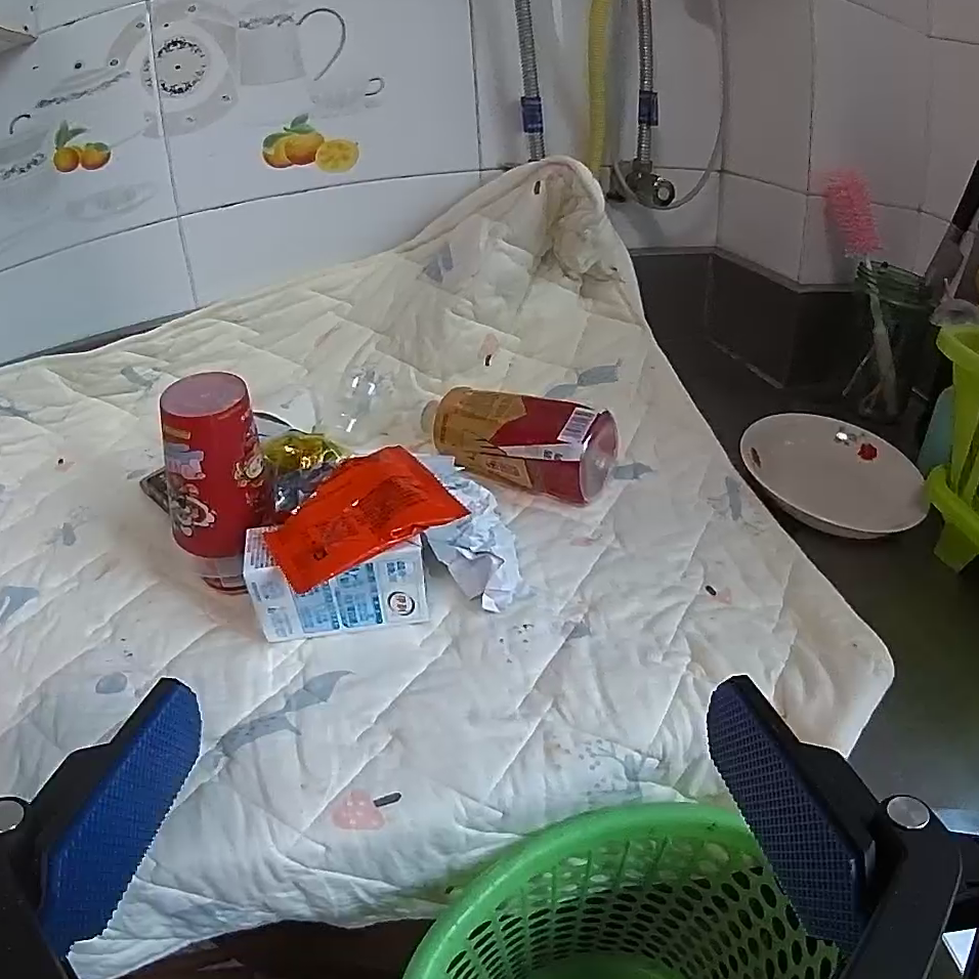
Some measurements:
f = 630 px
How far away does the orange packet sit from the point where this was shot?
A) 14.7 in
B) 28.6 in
A
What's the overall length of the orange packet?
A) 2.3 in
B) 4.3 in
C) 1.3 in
B
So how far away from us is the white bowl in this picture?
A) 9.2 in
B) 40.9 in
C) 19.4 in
C
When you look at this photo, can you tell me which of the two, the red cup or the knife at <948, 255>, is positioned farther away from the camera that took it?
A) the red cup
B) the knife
B
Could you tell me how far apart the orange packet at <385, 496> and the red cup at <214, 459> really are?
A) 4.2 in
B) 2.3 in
A
